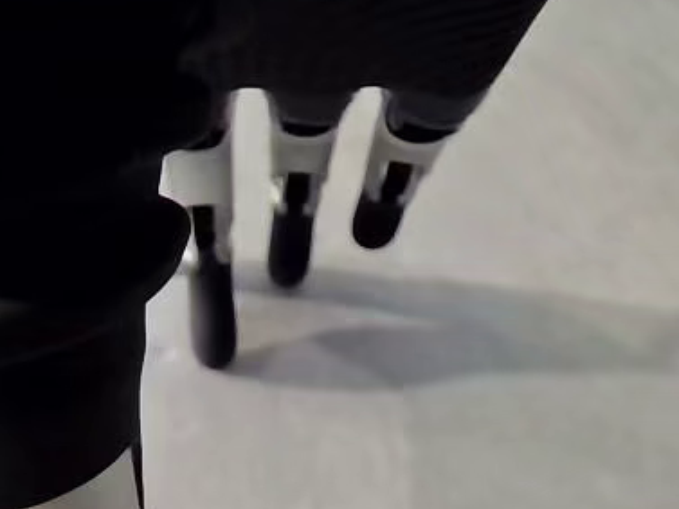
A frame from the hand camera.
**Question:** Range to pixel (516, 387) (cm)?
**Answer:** In this image, the depth of pixel (516, 387) is roughly 18 cm.

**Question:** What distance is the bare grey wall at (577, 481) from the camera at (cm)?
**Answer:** The bare grey wall at (577, 481) sits 17 cm from the camera.

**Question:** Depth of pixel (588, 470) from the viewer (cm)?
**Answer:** Along the camera's viewing axis, pixel (588, 470) is 17 cm out.

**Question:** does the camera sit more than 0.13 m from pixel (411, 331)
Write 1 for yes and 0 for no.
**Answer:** 1

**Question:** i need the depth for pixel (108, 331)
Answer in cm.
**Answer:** Relative to the camera, pixel (108, 331) sits at a depth of 5 cm.

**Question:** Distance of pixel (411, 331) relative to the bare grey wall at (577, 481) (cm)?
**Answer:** The vector from the bare grey wall at (577, 481) to pixel (411, 331) has a length of 7 cm.

